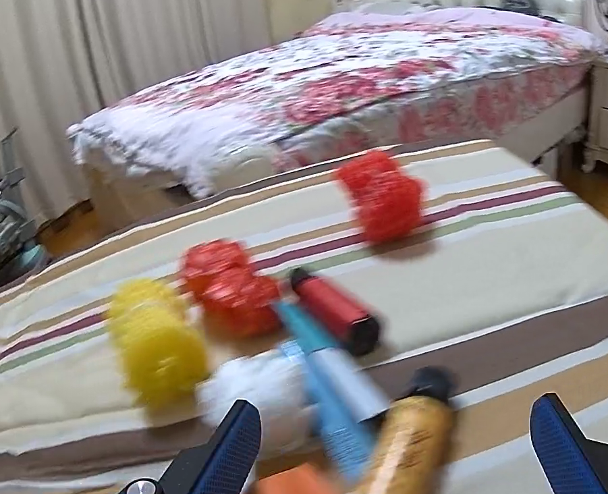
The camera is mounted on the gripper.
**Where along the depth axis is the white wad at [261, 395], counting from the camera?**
approximately 16.0cm

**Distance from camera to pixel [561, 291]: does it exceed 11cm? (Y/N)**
Y

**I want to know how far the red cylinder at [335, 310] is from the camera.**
approximately 21.0cm

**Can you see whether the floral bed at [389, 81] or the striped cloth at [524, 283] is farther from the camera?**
the floral bed

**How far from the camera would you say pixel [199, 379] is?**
approximately 21.5cm

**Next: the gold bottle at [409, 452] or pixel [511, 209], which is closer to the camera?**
the gold bottle at [409, 452]

